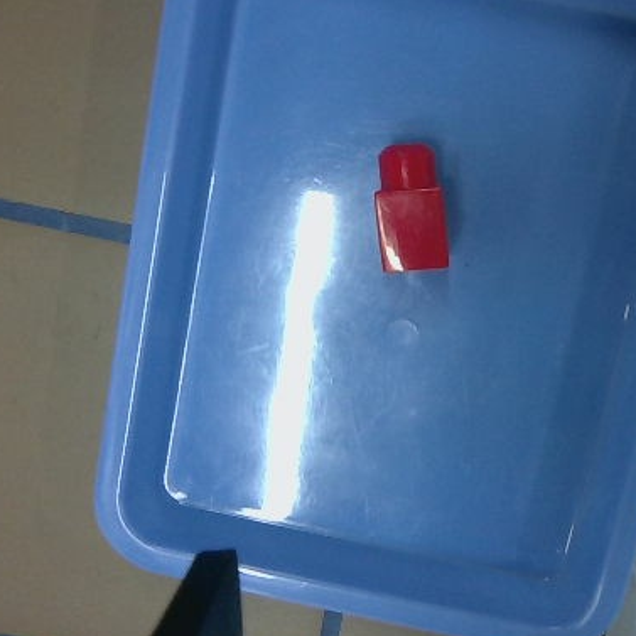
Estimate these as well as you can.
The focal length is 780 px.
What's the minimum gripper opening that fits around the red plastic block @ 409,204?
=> 1.2 inches
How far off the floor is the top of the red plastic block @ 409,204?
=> 1.2 inches
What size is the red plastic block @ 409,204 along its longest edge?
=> 2.3 inches
